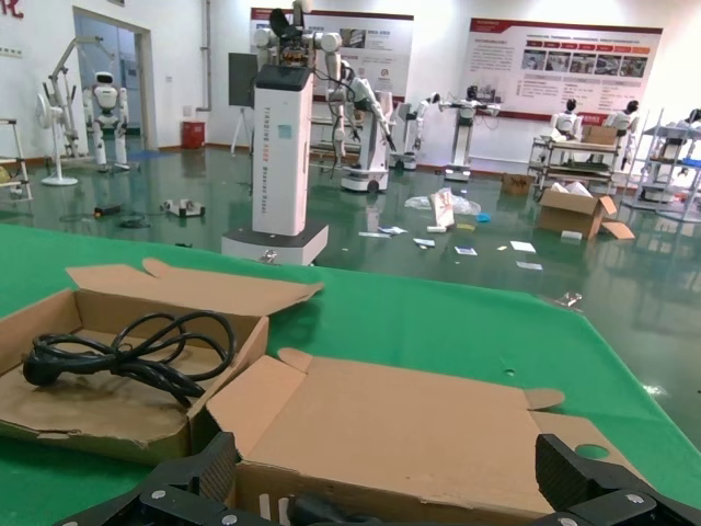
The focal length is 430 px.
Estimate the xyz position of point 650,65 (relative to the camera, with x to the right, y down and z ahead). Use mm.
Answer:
(4293, -2893, 6126)

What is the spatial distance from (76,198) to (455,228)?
375.4 centimetres

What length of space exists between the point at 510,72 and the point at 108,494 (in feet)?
24.534

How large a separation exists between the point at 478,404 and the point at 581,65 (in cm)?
744.2

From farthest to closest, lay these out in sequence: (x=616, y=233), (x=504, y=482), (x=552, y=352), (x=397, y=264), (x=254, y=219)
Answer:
(x=616, y=233)
(x=397, y=264)
(x=254, y=219)
(x=552, y=352)
(x=504, y=482)

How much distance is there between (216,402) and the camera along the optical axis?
32.8 centimetres

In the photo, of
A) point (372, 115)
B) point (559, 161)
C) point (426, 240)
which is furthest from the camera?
point (559, 161)

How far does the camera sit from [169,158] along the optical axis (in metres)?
6.682

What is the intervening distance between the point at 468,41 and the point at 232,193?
4.453 m

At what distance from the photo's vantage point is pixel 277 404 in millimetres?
373

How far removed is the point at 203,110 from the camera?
7214 mm

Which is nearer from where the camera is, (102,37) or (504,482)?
(504,482)

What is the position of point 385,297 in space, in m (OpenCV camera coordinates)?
(0.052, 0.052, 0.696)

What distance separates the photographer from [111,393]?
0.418 metres

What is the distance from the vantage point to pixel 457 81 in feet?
22.247

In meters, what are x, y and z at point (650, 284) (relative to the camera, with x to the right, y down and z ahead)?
(2.313, 0.147, 3.306)

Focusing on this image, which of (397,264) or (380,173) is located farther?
(380,173)

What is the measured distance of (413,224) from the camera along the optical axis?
14.311 feet

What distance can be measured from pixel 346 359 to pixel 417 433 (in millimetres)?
167

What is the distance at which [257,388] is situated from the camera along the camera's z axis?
38.0 centimetres

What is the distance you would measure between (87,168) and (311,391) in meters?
6.163

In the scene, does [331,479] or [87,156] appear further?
[87,156]

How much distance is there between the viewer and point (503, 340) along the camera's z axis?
0.596m
